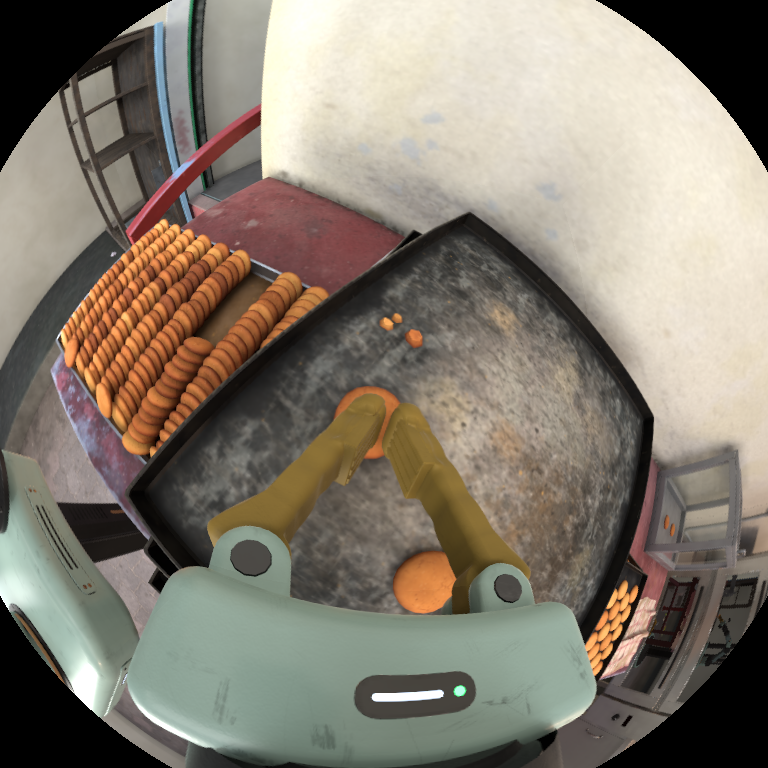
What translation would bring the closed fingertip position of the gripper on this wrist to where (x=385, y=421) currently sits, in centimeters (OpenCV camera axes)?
(0.1, 0.4, 2.8)

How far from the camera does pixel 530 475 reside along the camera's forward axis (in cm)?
18.6

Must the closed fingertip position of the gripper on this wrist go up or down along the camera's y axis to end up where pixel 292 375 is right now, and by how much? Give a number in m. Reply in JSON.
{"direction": "up", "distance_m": 0.025}

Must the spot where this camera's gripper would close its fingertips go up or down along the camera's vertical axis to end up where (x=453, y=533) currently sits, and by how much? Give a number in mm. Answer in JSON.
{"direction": "down", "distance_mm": 30}

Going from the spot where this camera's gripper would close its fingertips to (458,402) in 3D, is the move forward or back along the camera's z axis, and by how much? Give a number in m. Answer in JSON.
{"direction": "forward", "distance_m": 0.058}

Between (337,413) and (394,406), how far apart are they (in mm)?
37

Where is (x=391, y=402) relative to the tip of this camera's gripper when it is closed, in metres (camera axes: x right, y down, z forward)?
(0.005, -0.007, 0.035)

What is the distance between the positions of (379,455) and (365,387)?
0.147 ft

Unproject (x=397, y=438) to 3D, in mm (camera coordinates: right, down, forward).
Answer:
(6, 25, 118)

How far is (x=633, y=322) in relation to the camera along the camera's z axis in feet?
1.035

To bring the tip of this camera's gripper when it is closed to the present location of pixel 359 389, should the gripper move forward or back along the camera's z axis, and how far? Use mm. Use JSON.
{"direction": "forward", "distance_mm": 35}

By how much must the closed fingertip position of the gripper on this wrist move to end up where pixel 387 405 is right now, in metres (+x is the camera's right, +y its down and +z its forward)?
(0.002, -0.006, 0.033)

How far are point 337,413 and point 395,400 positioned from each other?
0.039m

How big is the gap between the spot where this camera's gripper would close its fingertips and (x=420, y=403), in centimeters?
5.7

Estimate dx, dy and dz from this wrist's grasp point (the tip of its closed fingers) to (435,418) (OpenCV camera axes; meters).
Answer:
(0.036, 0.005, 0.050)

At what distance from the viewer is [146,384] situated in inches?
9.58

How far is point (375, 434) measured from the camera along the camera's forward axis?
124 millimetres

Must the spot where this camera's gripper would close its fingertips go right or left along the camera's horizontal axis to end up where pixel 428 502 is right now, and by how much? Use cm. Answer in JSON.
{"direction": "right", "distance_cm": 1.7}

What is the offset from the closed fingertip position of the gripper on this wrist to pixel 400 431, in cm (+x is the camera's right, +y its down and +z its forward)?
(0.7, 0.2, -1.8)

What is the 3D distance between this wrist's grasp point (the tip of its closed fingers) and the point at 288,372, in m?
0.079
